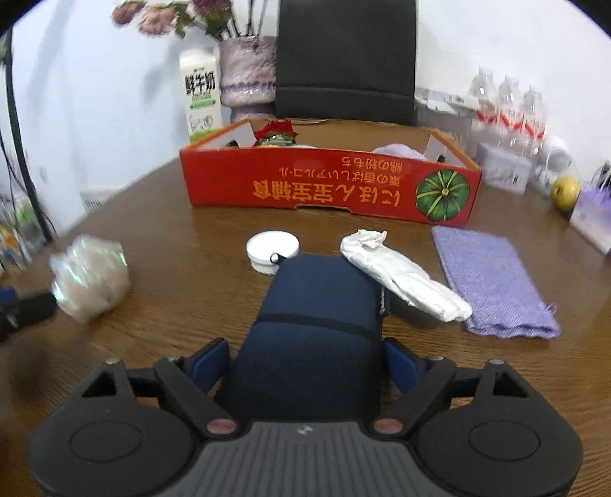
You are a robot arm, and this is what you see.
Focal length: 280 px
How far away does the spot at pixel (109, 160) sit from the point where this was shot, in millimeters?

766

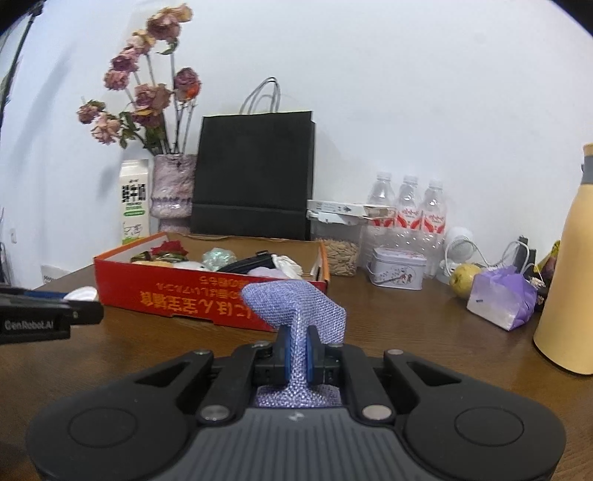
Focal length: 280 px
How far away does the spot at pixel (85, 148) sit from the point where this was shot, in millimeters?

682

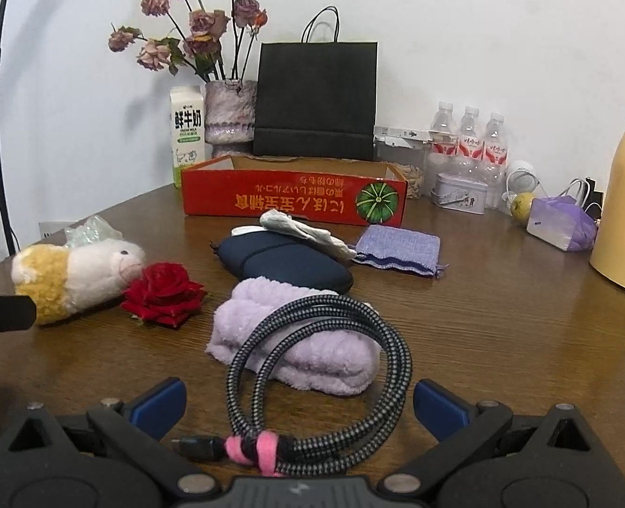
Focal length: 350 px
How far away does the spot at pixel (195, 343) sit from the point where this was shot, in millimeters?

217

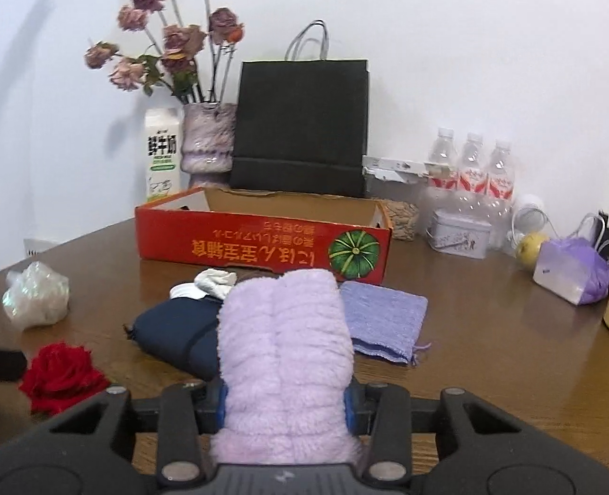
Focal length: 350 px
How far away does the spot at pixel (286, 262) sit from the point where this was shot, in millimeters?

411

